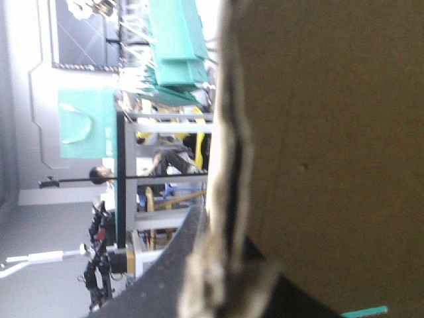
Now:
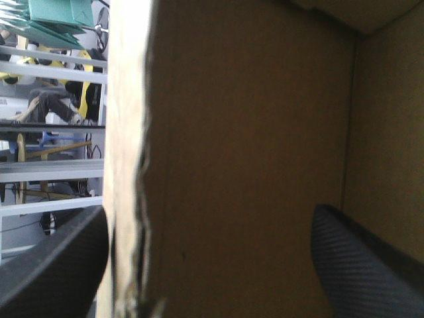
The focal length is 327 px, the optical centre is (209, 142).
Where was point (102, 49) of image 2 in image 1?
[210, 103]
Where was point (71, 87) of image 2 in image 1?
[187, 140]
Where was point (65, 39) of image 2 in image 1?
[184, 97]
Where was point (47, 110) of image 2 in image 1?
[167, 165]
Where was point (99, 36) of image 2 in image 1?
[208, 93]
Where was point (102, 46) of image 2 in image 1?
[210, 101]
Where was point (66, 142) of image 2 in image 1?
[184, 193]
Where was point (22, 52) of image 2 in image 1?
[147, 115]
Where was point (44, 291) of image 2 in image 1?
on the gripper
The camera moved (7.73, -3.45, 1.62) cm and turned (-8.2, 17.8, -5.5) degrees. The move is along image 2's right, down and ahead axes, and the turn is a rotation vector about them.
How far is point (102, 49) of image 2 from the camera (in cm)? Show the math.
Same point in image 1: (210, 103)
Lens distortion: small
Corrected for the turn = (210, 103) rotated by (8.2, -17.8, 5.5) degrees = (110, 46)
Shift in x = 110 − 102 = 8 px, too small to triangulate
Estimated depth ≈ 353.0 cm
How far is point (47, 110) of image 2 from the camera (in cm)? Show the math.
Same point in image 1: (167, 165)
Lens distortion: small
Corrected for the turn = (167, 165) rotated by (8.2, -17.8, 5.5) degrees = (56, 108)
Shift in x = 56 − 47 = 9 px, too small to triangulate
Estimated depth ≈ 367.7 cm
